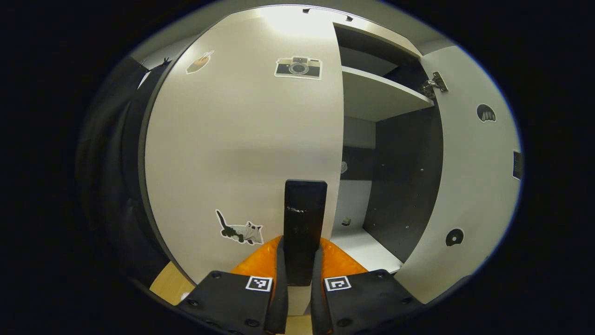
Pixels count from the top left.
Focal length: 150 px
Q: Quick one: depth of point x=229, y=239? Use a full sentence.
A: From where the picture was taken, point x=229, y=239 is about 13.7 centimetres away.
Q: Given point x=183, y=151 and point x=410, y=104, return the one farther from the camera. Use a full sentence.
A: Depth comparison of point x=183, y=151 and point x=410, y=104: the farther is point x=410, y=104.
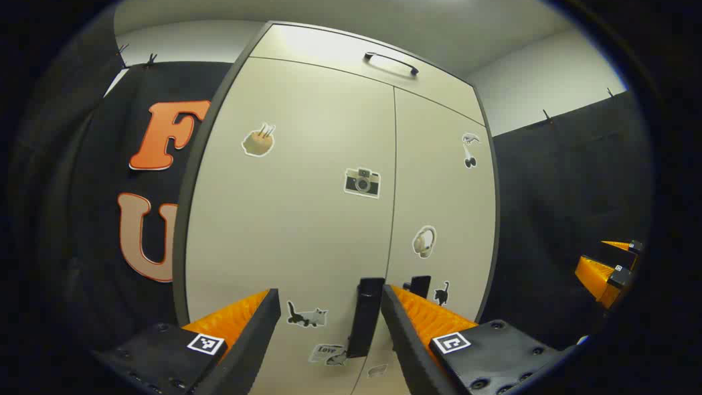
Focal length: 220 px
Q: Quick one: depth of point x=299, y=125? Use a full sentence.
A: From where the picture was taken, point x=299, y=125 is about 26.1 centimetres away.
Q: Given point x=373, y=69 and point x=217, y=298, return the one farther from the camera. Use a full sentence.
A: Depth comparison of point x=373, y=69 and point x=217, y=298: the farther is point x=373, y=69.
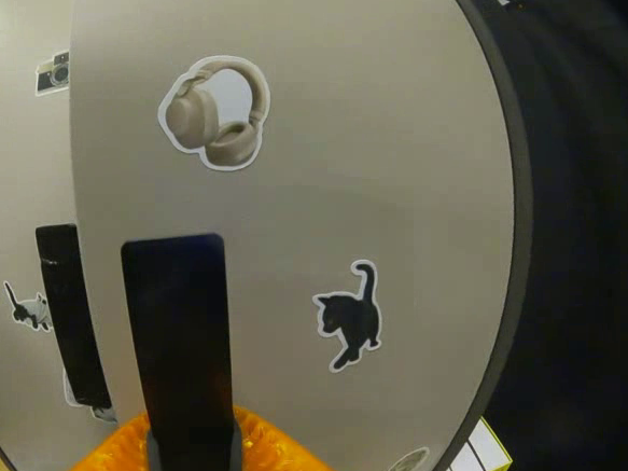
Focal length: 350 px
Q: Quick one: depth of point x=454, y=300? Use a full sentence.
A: From where the picture was taken, point x=454, y=300 is about 17.0 centimetres away.
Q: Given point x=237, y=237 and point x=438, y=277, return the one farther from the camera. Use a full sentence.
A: Depth comparison of point x=237, y=237 and point x=438, y=277: the farther is point x=438, y=277.
